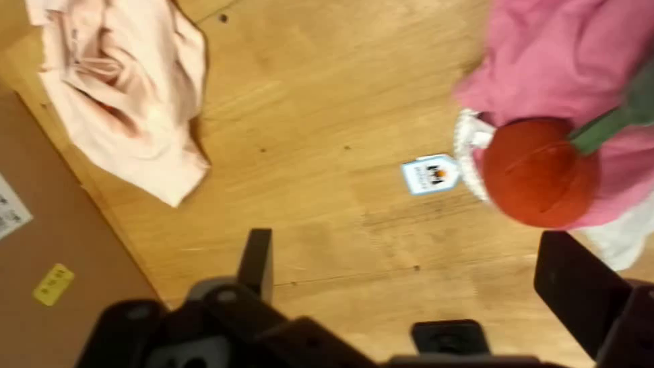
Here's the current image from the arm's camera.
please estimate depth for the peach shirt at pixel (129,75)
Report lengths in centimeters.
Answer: 46.4 cm
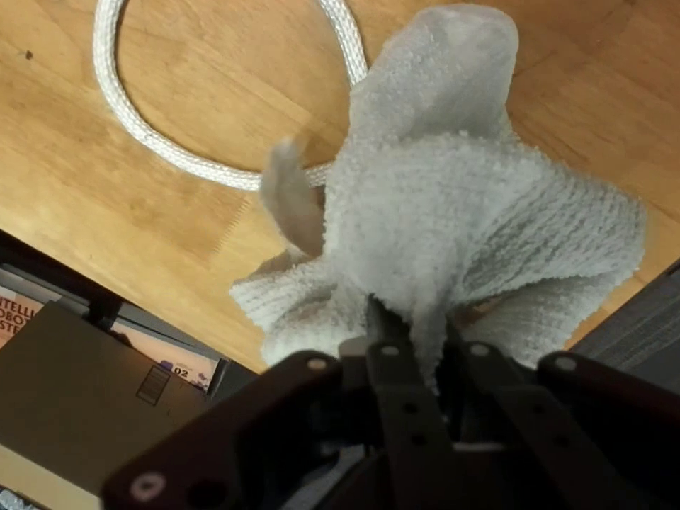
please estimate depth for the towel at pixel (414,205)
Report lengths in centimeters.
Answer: 14.9 cm
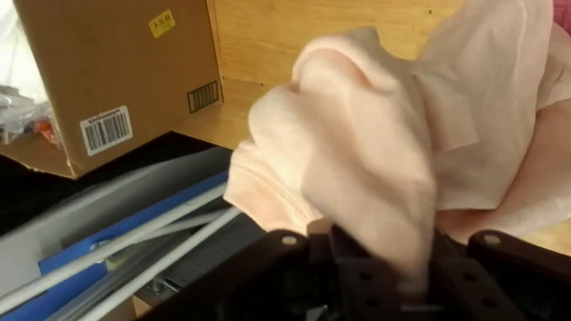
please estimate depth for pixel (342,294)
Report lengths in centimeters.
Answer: 9.3 cm
